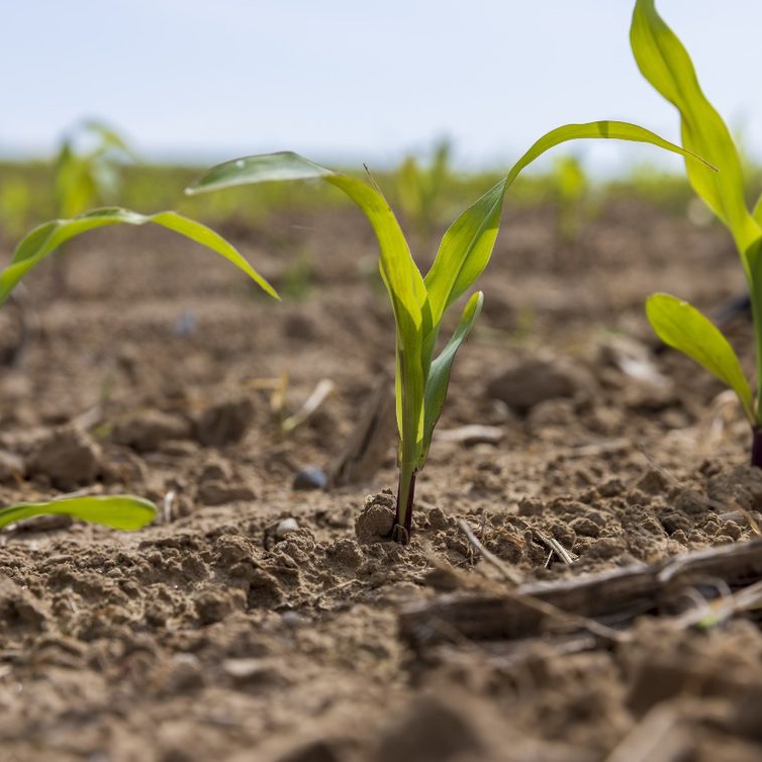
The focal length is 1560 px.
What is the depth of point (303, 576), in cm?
57.0
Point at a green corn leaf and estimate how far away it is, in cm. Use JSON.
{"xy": [19, 270], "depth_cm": 49.8}
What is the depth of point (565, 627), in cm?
49.0
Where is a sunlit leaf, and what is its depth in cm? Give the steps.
Location: (487, 213)
Opposite edges: (427, 282), (622, 121)
Size in pixels = √((622 - 427)² + (282 - 121)²) = 253 px
Real size ≈ 9.2 cm
Distance = focal length · real size / size in pixels = 1560 · 9.2 / 253 = 56.7 cm
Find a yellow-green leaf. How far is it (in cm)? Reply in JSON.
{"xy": [65, 507], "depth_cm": 51.1}
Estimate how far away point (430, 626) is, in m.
0.487
